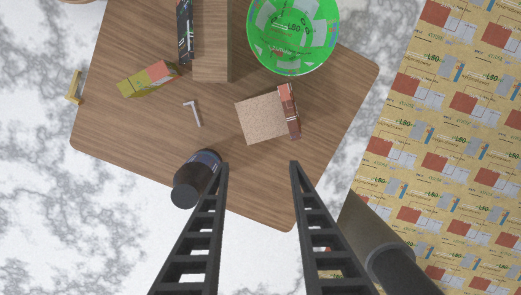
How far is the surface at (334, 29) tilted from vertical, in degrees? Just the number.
25
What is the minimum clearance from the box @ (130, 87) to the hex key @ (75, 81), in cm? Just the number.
7.0
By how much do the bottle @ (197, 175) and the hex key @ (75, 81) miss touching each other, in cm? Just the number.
17.3
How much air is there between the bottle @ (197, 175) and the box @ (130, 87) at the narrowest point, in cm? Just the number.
10.5
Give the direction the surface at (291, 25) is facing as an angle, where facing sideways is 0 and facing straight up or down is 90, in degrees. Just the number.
90
